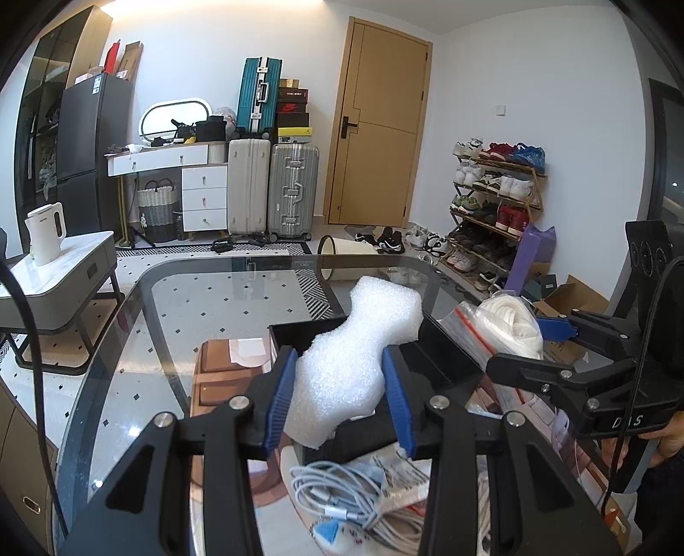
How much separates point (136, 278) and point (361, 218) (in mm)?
2079

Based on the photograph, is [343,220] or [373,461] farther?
[343,220]

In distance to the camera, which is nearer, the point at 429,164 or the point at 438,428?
the point at 438,428

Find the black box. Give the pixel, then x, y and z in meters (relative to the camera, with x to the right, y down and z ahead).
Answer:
[432, 355], at (0.104, 0.081, 0.278)

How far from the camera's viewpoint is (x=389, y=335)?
121 mm

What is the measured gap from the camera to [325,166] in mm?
2217

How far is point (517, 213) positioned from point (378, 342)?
158.6cm

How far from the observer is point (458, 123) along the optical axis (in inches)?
72.19

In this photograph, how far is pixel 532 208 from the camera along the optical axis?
4.039 ft

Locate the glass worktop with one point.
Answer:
(180,300)

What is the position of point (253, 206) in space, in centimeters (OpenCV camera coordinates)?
(-62.5, -55.8, 175.0)

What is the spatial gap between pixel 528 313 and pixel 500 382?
0.074m

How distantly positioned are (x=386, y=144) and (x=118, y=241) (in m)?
2.578

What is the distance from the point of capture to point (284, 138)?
166.3cm

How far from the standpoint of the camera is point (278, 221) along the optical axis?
72.68 inches

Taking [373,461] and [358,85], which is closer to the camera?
[373,461]

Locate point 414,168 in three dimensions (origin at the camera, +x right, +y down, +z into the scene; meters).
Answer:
(0.763, -1.210, 2.477)

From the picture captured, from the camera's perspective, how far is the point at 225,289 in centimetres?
43.1

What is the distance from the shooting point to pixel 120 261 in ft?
4.358
